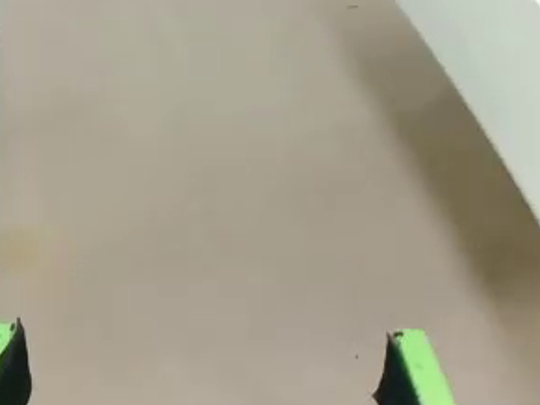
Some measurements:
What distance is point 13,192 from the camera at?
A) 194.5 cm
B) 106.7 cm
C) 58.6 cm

C) 58.6 cm

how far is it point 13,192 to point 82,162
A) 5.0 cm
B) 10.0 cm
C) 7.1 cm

C) 7.1 cm

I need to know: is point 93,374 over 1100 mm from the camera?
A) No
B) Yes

A) No

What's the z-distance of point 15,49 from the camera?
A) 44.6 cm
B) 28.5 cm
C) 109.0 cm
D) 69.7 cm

D) 69.7 cm

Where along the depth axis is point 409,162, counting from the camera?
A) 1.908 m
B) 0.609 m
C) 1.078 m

B) 0.609 m

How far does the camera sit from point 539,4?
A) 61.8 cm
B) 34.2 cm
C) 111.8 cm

B) 34.2 cm

